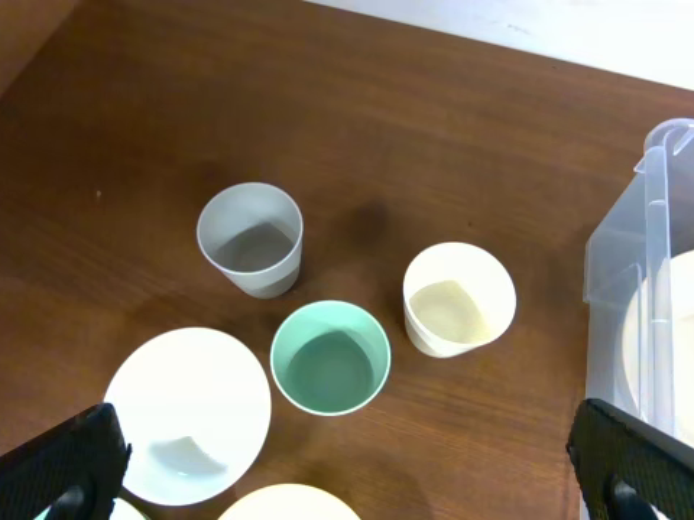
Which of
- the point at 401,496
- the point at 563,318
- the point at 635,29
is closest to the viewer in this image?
the point at 401,496

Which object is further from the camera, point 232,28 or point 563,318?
point 232,28

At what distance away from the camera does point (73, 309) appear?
16.37 inches

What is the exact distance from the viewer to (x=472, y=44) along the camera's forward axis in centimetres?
54.4

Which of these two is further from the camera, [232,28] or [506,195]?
[232,28]

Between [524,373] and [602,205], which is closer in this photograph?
[524,373]

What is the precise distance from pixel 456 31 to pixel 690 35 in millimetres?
237

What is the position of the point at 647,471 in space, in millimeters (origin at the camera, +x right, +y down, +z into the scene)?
(47, 33, 72)

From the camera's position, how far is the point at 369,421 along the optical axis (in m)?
0.373

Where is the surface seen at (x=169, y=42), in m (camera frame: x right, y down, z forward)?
(-0.208, -0.256, 0.552)

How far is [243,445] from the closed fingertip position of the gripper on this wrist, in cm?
29.3

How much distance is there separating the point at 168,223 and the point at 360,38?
1.014 feet

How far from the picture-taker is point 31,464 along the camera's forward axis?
6.9 centimetres

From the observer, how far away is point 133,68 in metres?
0.537

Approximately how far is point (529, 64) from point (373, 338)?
0.389 meters

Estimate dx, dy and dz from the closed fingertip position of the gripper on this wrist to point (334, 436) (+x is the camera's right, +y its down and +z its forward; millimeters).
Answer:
(-10, 105, 274)

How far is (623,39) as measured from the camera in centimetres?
49.0

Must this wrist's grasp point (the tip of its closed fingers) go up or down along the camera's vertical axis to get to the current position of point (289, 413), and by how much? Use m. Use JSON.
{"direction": "down", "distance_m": 0.089}

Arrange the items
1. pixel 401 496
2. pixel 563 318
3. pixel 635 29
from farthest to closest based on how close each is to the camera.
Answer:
pixel 635 29 > pixel 563 318 > pixel 401 496

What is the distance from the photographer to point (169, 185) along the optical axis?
0.469 m

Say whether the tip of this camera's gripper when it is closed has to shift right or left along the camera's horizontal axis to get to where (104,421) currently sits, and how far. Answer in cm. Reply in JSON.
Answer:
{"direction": "left", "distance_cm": 4.6}

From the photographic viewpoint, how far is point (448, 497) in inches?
13.75

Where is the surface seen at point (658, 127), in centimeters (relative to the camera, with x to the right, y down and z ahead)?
(21.7, -9.2, 32.1)

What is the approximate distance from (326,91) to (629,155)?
12.81 inches

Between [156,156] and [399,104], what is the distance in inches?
10.27

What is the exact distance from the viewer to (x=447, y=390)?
38.2cm

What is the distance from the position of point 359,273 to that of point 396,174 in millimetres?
115
